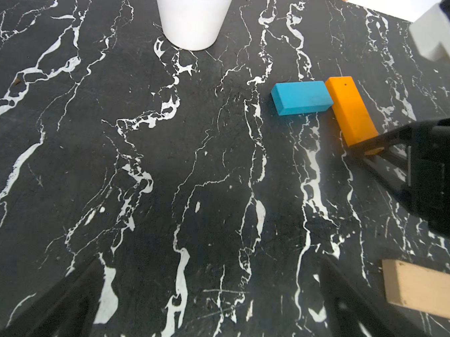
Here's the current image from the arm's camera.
Measure the width of the teal block at pixel [299, 98] from the image. Answer in a sentence. -> The true width of the teal block at pixel [299, 98] is 3.3 cm.
How long is the teal block at pixel [299, 98] in actual size? Answer in a sentence. -> The longest visible dimension of the teal block at pixel [299, 98] is 6.3 cm.
How far does the teal block at pixel [299, 98] lie from the point of view of this shot? Answer in a sentence. -> The distance between the lens and the teal block at pixel [299, 98] is 23.4 cm.
Estimate the camera's range to the orange block at pixel [355, 123]. Answer in a sentence. -> The orange block at pixel [355, 123] has a depth from the camera of 23.3 cm.
